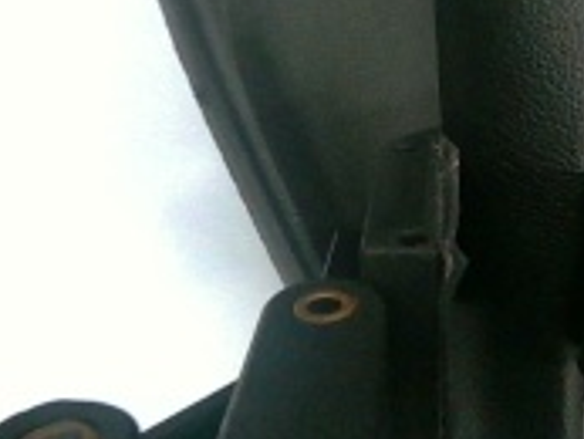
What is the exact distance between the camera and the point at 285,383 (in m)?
0.064

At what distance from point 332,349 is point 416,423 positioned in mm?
17

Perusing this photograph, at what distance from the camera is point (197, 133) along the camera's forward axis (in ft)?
0.634

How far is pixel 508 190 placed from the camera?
3.55 inches

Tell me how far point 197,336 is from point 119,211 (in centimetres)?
3.7

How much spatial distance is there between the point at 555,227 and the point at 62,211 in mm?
140

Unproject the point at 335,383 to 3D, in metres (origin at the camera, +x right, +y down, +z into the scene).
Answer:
(0.004, 0.014, 0.064)

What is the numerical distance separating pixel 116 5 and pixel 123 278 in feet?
0.225

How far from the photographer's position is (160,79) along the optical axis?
7.59 inches

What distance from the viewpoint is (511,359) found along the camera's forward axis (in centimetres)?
9.4

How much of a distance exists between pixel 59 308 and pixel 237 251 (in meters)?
0.046

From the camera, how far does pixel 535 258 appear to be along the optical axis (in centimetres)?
9.1

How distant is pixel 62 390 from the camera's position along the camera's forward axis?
0.659ft

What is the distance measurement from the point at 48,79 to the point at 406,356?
0.478 feet

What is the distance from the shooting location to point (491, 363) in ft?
0.314

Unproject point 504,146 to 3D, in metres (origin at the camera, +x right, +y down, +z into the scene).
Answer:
(0.027, -0.009, 0.089)

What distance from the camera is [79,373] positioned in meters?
0.200

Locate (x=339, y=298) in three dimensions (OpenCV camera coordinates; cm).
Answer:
(0.5, 0.8, 7.5)
